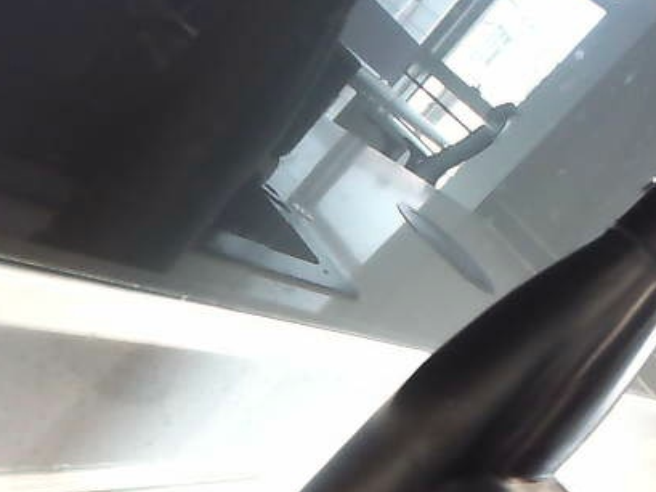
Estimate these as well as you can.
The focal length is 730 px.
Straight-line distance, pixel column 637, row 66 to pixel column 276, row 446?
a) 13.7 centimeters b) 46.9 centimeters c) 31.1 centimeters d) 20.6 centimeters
d
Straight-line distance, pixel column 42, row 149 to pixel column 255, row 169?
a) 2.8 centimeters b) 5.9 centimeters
b
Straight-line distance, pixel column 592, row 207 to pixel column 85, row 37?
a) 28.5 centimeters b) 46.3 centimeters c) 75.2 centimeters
a
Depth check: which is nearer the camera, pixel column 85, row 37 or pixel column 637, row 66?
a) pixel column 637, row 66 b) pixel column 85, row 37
b
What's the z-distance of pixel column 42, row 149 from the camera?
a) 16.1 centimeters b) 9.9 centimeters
a
